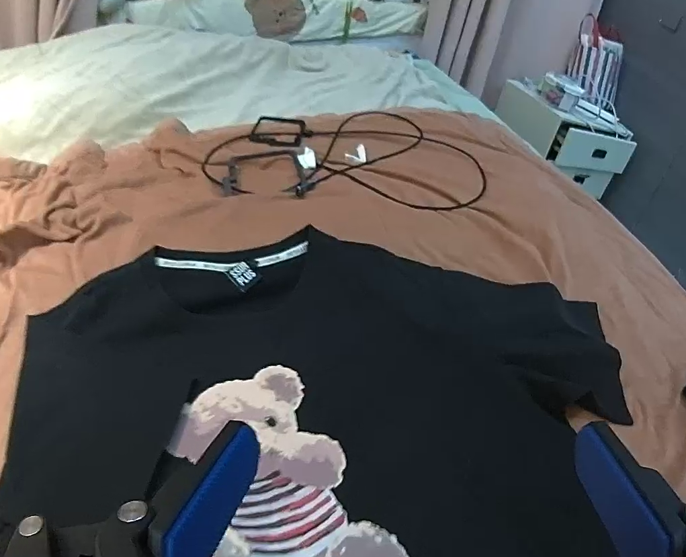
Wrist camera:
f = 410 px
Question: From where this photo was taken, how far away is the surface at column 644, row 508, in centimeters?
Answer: Roughly 5.8 centimetres.

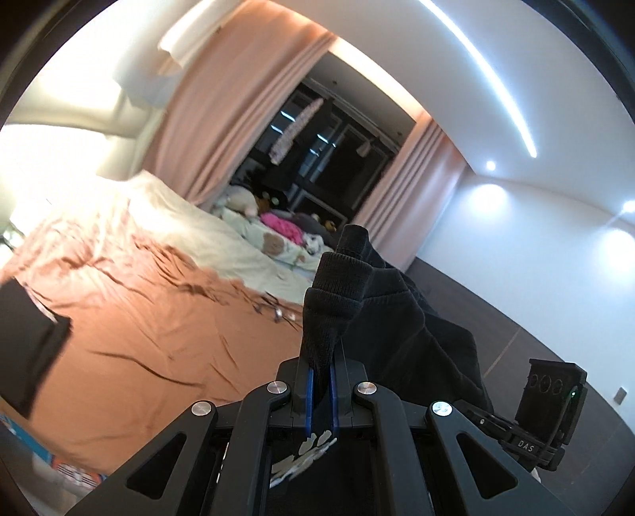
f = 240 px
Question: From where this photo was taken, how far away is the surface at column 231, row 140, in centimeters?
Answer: Roughly 140.7 centimetres.

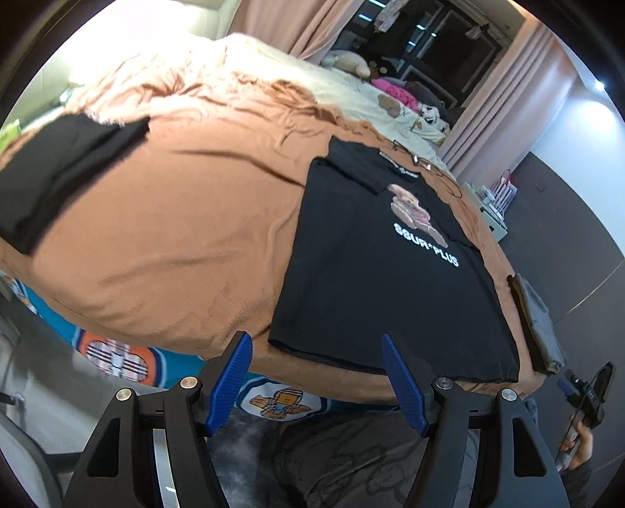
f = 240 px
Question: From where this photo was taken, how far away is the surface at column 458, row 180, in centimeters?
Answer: Roughly 163.4 centimetres.

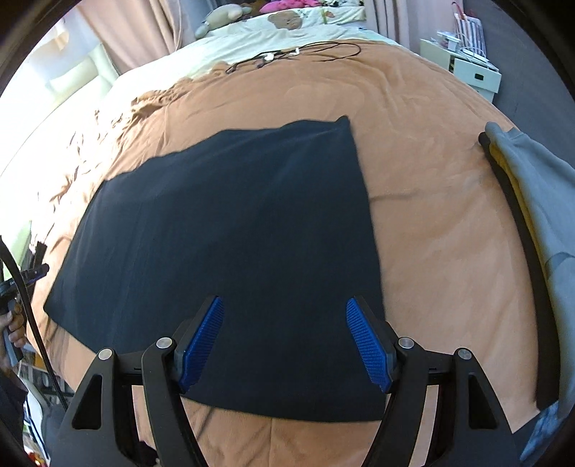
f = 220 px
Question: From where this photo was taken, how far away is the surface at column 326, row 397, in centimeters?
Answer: Roughly 14.8 centimetres.

